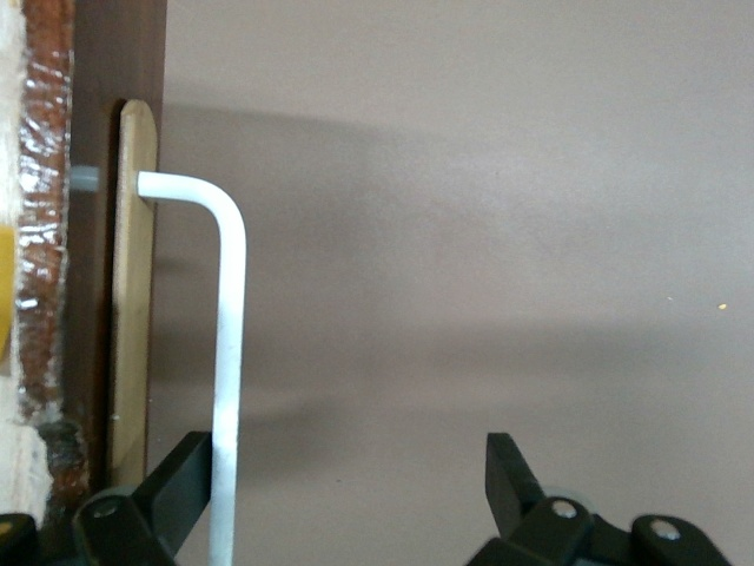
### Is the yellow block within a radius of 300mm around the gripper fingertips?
Yes.

